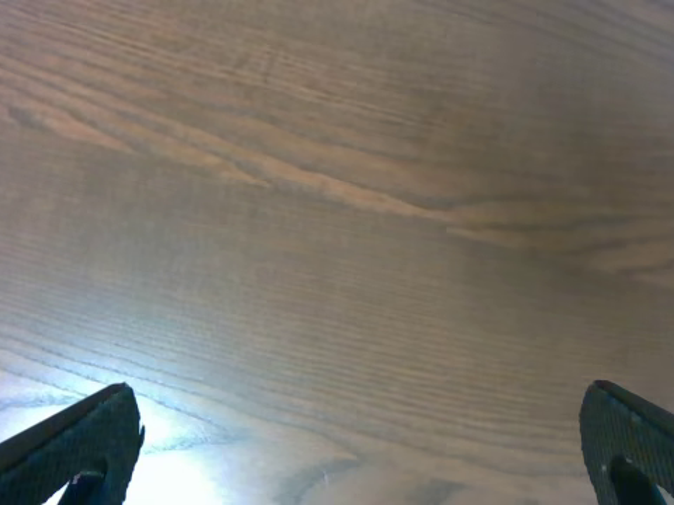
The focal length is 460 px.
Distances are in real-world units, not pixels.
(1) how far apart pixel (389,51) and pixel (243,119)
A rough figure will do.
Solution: About 5 inches.
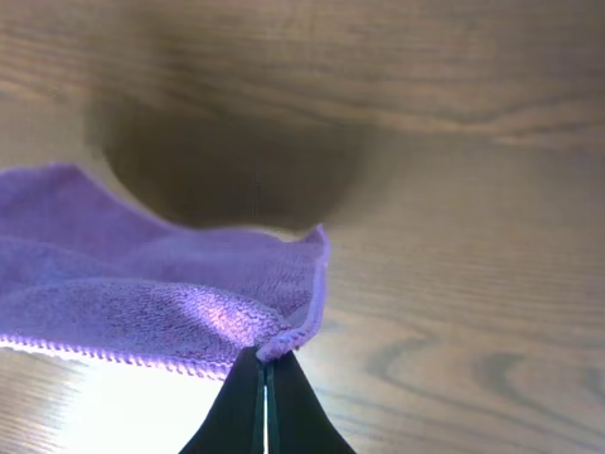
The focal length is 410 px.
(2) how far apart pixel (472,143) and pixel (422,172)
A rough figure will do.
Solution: About 2 inches.
